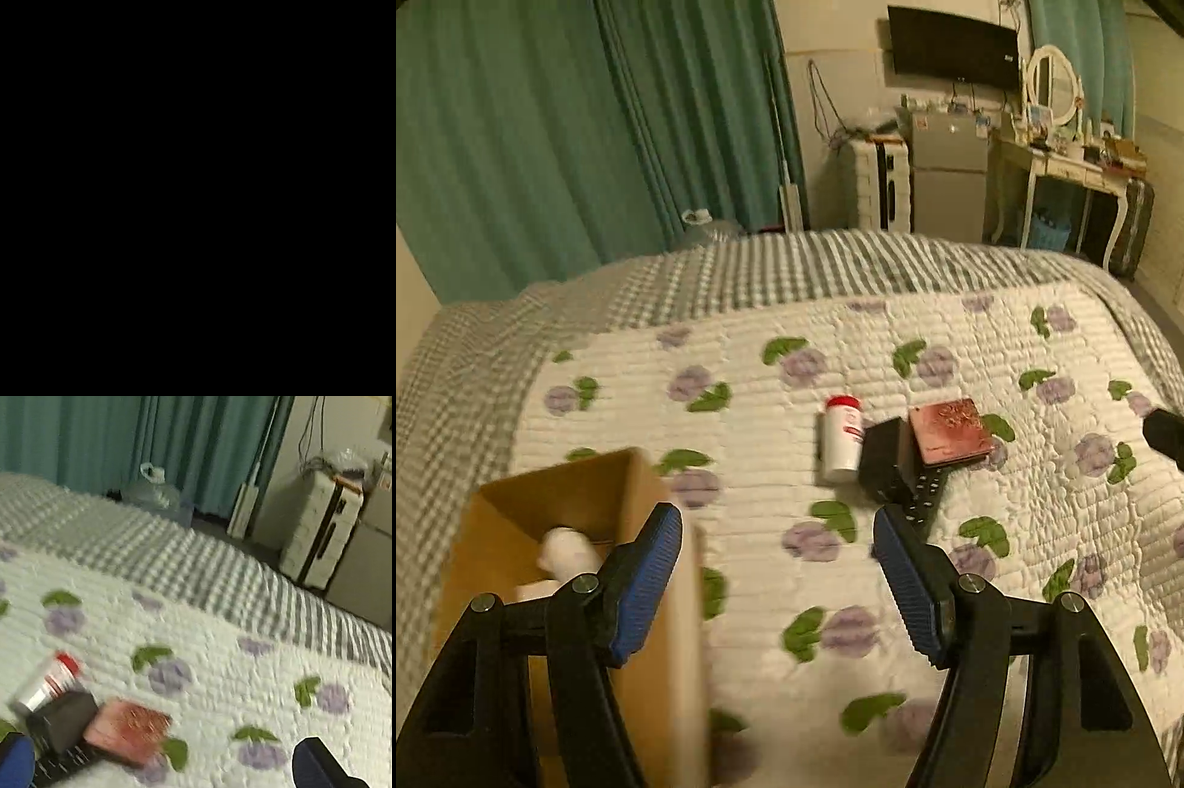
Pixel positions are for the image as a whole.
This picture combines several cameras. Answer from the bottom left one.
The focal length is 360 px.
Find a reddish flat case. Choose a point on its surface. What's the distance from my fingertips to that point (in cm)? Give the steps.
Where the fingertips would meet: at (168, 737), depth ≈ 12.9 cm
Reddish flat case: at (128, 724), depth ≈ 34.3 cm
Ahead = object depth - fingertip depth = 34.3 - 12.9 = 21.4 cm
Right of the fingertips ≈ -3.7 cm
Down from the fingertips ≈ 4.8 cm
Distance = sqrt(ahead^2 + right^2 + down^2) = sqrt(21.4^2 + (-3.7)^2 + 4.8^2) = 22.2 cm
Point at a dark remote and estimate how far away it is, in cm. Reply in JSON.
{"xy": [64, 765], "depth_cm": 30.9}
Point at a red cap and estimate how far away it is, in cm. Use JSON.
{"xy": [67, 663], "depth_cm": 37.1}
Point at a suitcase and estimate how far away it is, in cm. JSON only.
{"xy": [322, 527], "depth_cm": 154.9}
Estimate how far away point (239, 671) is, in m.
0.402
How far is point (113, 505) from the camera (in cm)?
61.1
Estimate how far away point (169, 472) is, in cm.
217.5
